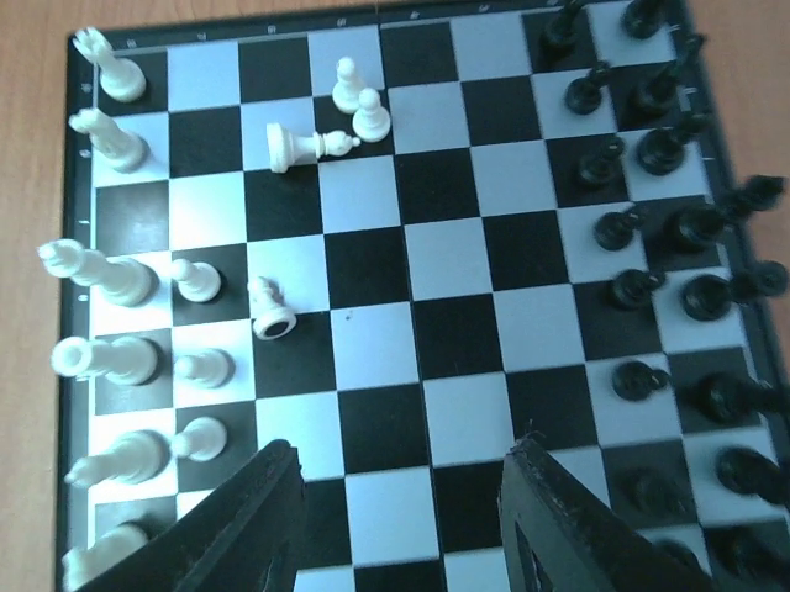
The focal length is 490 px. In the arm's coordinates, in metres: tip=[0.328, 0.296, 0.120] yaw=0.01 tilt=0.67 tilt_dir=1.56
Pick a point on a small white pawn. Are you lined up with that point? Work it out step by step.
Small white pawn: pixel (275, 320)
Going straight down, the gripper lands at: (396, 437)
Gap right in the picture ~ -0.046 m
Gap up in the picture ~ 0.042 m
Picture right, in the arm's axes = (cos(yaw), sin(yaw)) = (cos(0.01), sin(0.01)) = (1.000, 0.010)
Picture up, in the arm's axes = (-sin(yaw), cos(yaw)) = (-0.010, 1.000)
Move = gap right * picture right + gap up * picture up = -0.046 * (1.000, 0.010) + 0.042 * (-0.010, 1.000) = (-0.046, 0.042) m
New position = tip + move = (0.328, 0.296) + (-0.046, 0.042) = (0.282, 0.338) m
Length of the move = sqrt((-0.046)**2 + 0.042**2) = 0.062 m
Lined up (within 0.02 m)? 0.062 >= 0.02, so no
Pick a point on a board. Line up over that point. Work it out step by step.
Board: pixel (440, 268)
Going straight down, the gripper lands at: (396, 437)
Gap right in the picture ~ 0.017 m
Gap up in the picture ~ 0.066 m
Picture right, in the arm's axes = (cos(yaw), sin(yaw)) = (cos(0.01), sin(0.01)) = (1.000, 0.010)
Picture up, in the arm's axes = (-sin(yaw), cos(yaw)) = (-0.010, 1.000)
Move = gap right * picture right + gap up * picture up = 0.017 * (1.000, 0.010) + 0.066 * (-0.010, 1.000) = (0.016, 0.066) m
New position = tip + move = (0.328, 0.296) + (0.016, 0.066) = (0.344, 0.362) m
Length of the move = sqrt(0.016**2 + 0.066**2) = 0.068 m
Lined up before the move (within 0.02 m)? 0.068 >= 0.02, so no
